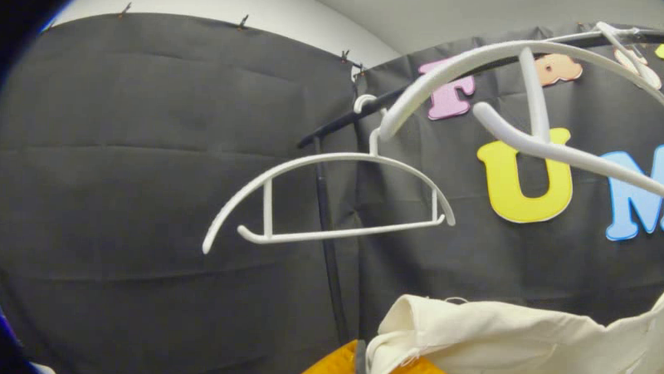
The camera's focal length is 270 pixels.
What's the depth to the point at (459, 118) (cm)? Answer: It's 82.0 centimetres away.
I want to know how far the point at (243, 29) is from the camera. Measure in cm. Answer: About 97.5 centimetres.
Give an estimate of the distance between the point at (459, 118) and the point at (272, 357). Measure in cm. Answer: Estimated: 110.5 centimetres.
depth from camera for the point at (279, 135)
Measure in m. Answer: The camera is 0.924 metres from the point at (279, 135).
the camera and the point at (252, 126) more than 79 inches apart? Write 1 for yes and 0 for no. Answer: 0
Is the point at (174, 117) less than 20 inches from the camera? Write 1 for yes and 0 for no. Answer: 0
